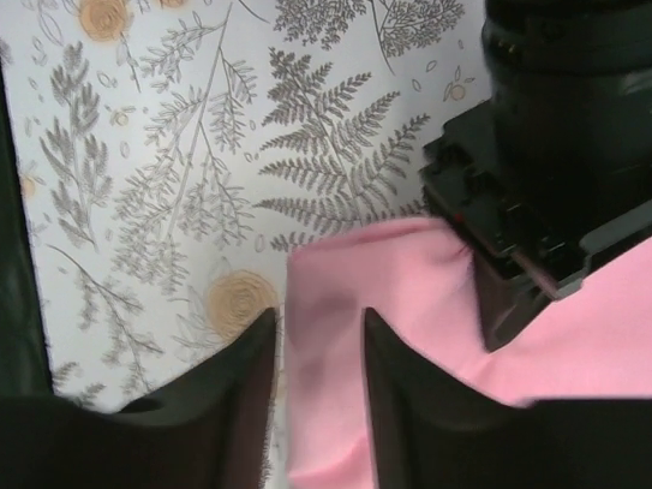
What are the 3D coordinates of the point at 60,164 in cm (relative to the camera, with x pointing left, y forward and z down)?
(14.6, 25.8, -4.4)

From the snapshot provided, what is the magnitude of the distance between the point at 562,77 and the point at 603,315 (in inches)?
5.81

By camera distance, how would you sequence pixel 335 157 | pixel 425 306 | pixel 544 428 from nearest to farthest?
pixel 544 428 < pixel 425 306 < pixel 335 157

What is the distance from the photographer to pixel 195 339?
25.6 cm

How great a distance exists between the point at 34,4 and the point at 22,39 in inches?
0.78

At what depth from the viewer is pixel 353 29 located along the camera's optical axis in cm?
24.7

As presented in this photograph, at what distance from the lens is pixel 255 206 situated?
252 millimetres

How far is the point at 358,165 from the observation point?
0.814 ft

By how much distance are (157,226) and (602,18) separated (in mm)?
218

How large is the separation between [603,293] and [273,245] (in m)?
0.165

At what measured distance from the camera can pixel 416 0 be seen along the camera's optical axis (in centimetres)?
24.4

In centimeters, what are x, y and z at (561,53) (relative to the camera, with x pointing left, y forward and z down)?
(-5.9, 11.8, -4.8)

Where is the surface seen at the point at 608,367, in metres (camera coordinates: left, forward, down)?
(-0.138, 0.228, 0.060)

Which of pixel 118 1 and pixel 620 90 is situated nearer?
pixel 620 90

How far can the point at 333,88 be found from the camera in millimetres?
248

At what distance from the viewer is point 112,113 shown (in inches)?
10.08

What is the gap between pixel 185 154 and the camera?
9.99 inches

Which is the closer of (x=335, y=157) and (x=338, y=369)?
(x=338, y=369)

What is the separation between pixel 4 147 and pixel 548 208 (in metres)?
0.276

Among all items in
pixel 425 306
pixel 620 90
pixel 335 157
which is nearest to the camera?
pixel 620 90

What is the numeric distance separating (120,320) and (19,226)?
7.8 cm

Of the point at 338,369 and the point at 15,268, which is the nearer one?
the point at 338,369

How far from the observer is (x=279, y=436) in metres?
0.255
